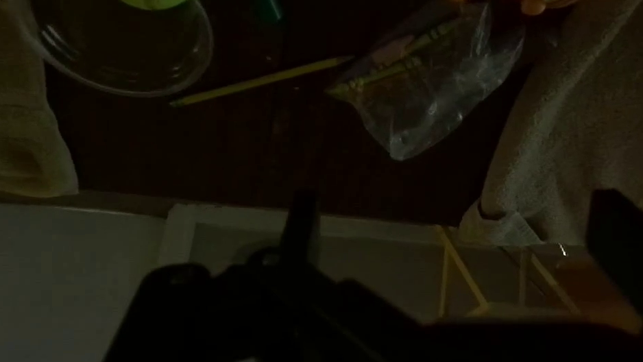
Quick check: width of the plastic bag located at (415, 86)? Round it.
I'd estimate 8 centimeters.
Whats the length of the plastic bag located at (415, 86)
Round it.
Probably 14 centimeters.
